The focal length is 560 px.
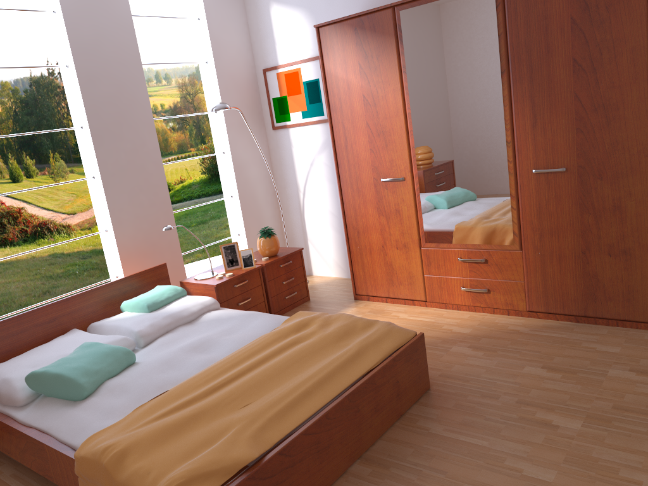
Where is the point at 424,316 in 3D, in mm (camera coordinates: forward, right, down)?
(3736, 668, 487)

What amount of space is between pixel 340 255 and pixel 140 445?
9.85ft

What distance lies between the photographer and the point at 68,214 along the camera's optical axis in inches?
223

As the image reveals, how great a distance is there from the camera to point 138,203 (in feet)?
13.1

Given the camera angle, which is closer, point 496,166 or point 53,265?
point 496,166

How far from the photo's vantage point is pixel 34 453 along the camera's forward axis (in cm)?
235

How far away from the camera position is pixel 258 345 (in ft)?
9.01

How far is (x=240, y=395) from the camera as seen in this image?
2.29 m

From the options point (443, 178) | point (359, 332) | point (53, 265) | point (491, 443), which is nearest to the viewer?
point (491, 443)

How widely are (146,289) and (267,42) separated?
233cm

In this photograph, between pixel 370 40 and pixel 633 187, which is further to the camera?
pixel 370 40

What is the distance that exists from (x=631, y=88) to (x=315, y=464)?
92.4 inches

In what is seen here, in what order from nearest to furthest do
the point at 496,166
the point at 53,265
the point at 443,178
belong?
the point at 496,166 < the point at 443,178 < the point at 53,265

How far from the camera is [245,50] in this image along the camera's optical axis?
4.77m

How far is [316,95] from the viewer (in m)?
4.54

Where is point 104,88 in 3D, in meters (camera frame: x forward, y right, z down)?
(3.78, -1.48, -1.04)

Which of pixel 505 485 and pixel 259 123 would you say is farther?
pixel 259 123

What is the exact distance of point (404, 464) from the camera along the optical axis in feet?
7.32

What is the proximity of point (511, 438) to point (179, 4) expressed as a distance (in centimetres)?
562

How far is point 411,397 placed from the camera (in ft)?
8.66

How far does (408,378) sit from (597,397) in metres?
0.83

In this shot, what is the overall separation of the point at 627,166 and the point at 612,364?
3.32 ft

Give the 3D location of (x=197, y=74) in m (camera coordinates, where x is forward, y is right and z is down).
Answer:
(6.30, -1.42, -1.89)
